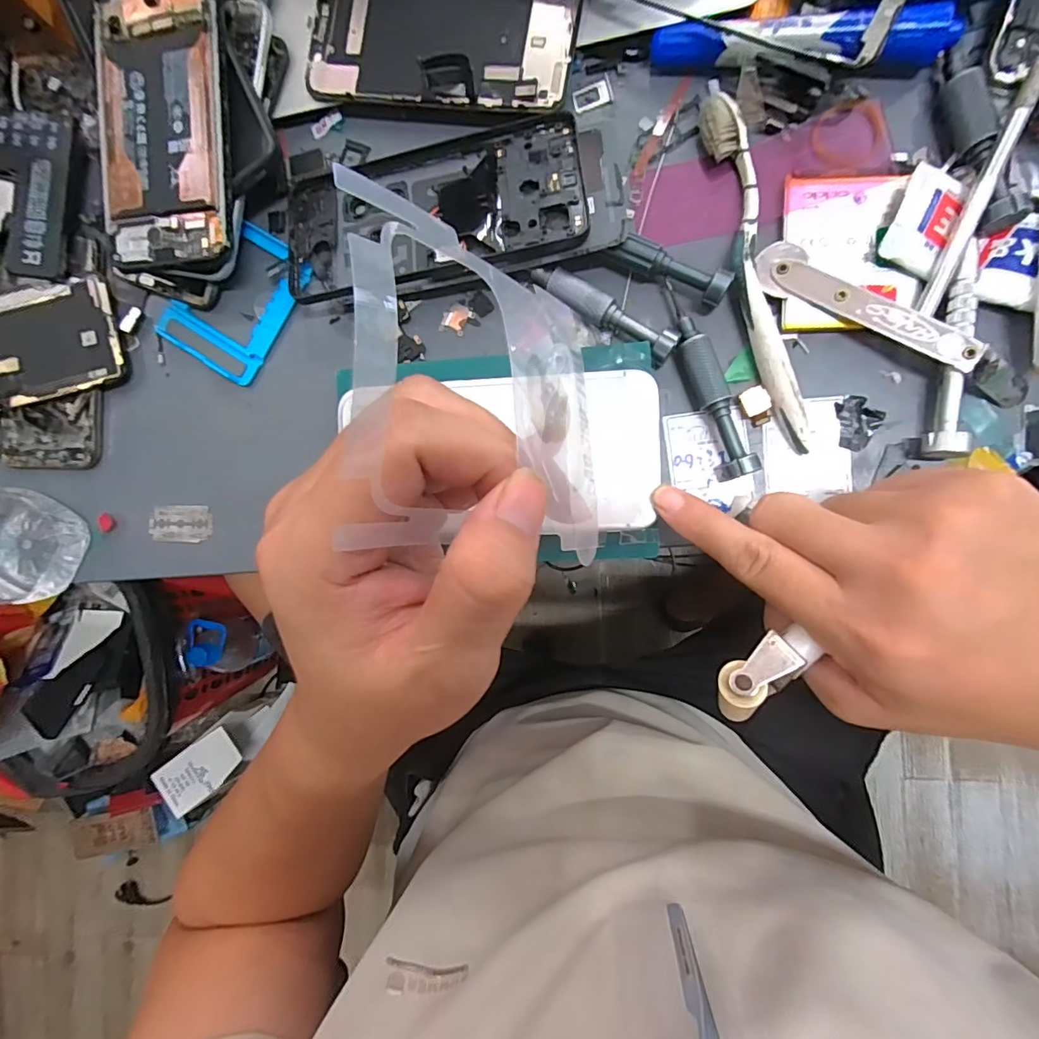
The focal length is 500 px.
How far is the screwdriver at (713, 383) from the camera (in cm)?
24.8
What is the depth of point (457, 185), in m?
0.265
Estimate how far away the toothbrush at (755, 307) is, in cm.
24.4
